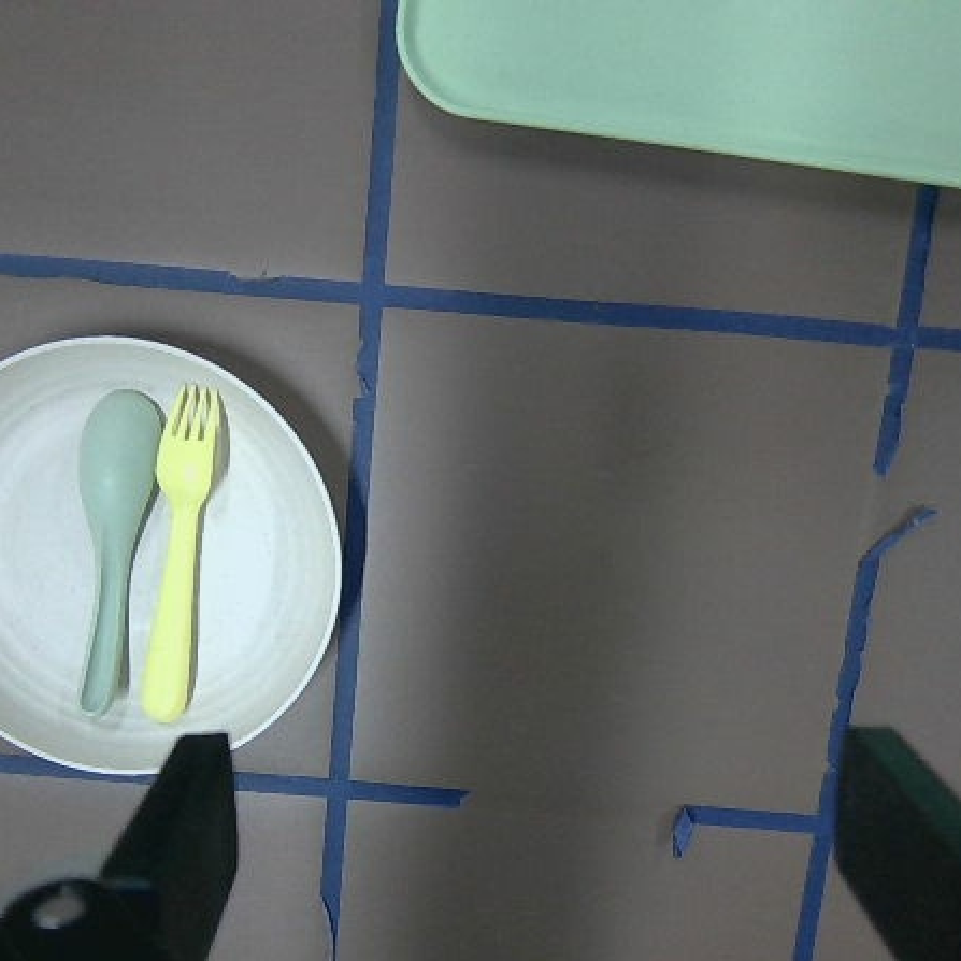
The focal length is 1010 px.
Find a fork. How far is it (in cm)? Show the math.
Pixel: (188, 450)
Edge pixels: (157, 718), (195, 385)
Size in the image = √((195 − 157)² + (718 − 385)²) = 335 px
True size ≈ 15.6 cm
Depth = focal length × true size ÷ size in the image = 1010 × 15.6 ÷ 335 = 47.0 cm
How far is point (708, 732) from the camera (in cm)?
48.7
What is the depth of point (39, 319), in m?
0.452
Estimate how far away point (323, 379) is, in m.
0.456
